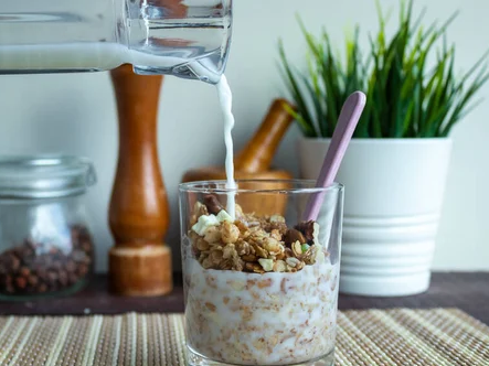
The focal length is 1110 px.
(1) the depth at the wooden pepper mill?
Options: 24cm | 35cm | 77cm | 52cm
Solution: 77cm
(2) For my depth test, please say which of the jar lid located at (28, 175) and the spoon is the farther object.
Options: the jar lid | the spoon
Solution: the jar lid
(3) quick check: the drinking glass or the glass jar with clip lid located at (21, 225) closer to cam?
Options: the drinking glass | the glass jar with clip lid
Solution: the drinking glass
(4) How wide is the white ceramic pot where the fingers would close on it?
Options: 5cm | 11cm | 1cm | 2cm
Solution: 11cm
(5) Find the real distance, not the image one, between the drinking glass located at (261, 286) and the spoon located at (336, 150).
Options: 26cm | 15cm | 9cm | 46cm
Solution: 9cm
